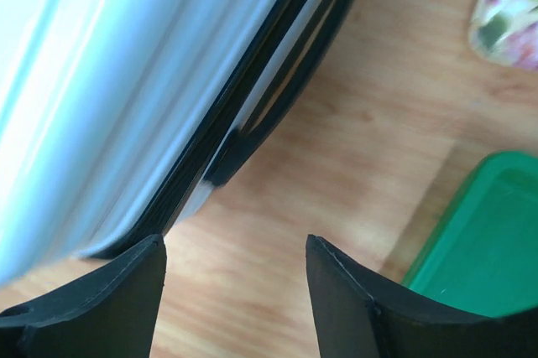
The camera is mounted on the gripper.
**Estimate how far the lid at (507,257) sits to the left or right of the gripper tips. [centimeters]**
right: 23.1

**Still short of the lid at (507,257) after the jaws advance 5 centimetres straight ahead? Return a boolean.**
true

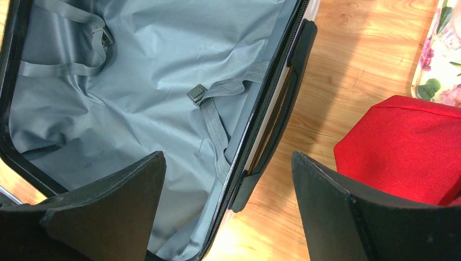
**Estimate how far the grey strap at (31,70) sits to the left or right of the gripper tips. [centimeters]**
left: 31.0

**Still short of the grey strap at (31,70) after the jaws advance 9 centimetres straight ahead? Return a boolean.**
true

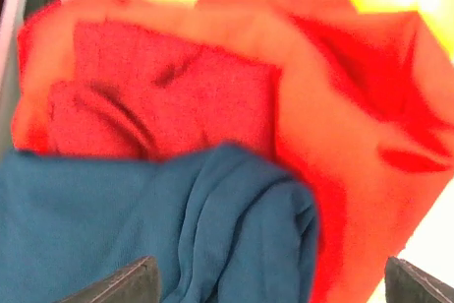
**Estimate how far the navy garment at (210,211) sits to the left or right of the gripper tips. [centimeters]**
left: 2.9

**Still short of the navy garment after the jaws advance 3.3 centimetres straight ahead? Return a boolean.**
true

